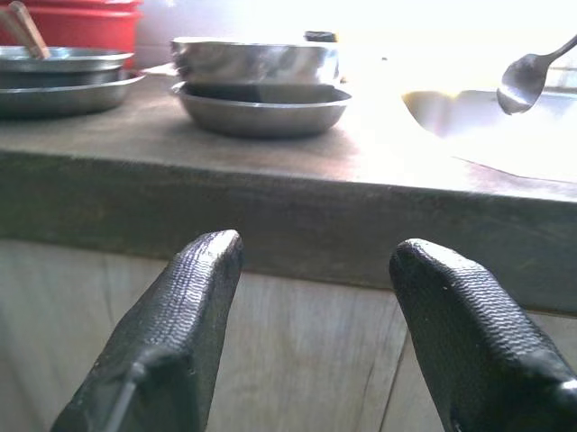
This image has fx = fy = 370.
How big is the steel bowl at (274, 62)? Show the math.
Physical span ≈ 13.4 cm
Edges: (173, 59), (337, 65)
Span in the image = √((337 - 173)² + (65 - 59)²) = 164 px
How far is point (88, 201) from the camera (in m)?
0.26
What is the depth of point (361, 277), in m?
0.26
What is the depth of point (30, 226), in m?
0.28
